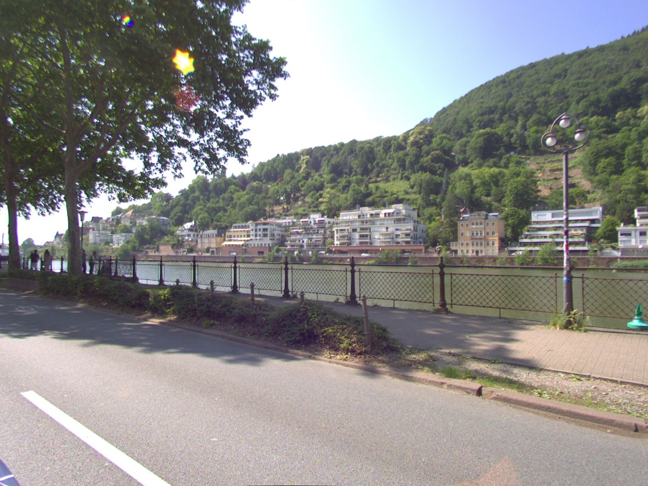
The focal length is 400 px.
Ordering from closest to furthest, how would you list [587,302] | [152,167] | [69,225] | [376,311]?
1. [587,302]
2. [376,311]
3. [69,225]
4. [152,167]

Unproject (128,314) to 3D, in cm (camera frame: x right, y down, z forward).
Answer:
(-503, 178, 1002)

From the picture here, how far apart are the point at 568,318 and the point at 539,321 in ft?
2.46

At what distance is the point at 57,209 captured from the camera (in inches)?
1576

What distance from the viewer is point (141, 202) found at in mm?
30498

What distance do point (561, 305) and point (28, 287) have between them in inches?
726

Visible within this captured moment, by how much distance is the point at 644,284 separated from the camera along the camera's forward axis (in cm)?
755

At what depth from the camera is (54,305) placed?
463 inches

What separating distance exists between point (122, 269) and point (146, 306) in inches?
614

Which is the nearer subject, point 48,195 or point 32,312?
point 32,312

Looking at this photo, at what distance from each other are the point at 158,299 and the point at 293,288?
169 inches

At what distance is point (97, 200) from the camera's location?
38.9 meters

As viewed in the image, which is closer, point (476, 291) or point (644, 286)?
point (644, 286)

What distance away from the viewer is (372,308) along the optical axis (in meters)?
10.7

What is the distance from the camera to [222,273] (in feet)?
47.5

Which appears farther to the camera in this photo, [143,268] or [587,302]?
[143,268]

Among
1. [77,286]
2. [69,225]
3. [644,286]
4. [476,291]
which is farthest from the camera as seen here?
[69,225]

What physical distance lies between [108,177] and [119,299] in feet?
63.3

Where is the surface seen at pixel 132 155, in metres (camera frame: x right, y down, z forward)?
(-15.31, -6.79, 31.11)

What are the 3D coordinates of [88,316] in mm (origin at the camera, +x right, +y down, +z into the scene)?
(-5922, 1812, 9758)

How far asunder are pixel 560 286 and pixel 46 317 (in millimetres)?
11526

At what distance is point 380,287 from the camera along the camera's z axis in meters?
10.6

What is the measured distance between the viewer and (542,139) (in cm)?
803
